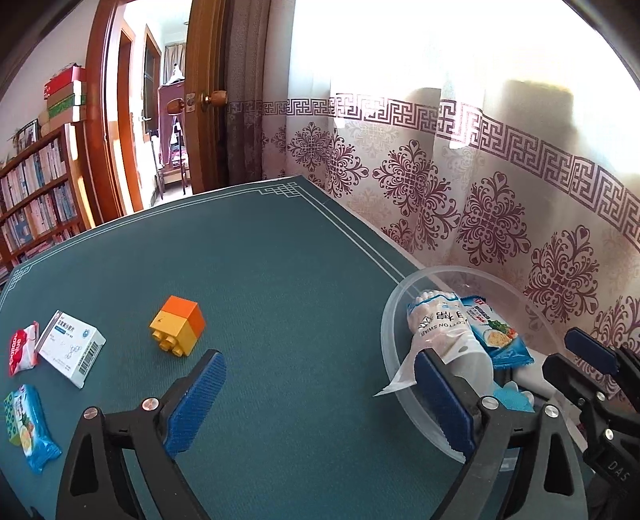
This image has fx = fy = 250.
Q: How far is the spot at <389, 435> from me, looking through this camera? Tell me briefly.
A: Approximately 5.6 inches.
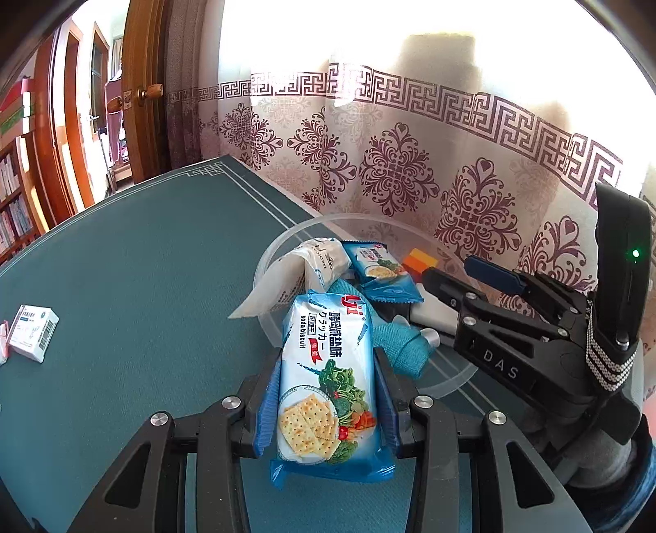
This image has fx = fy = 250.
Q: How far is the spot at <399, 174> from me, looking through this camera? Tell me briefly.
A: Approximately 13.0 inches.
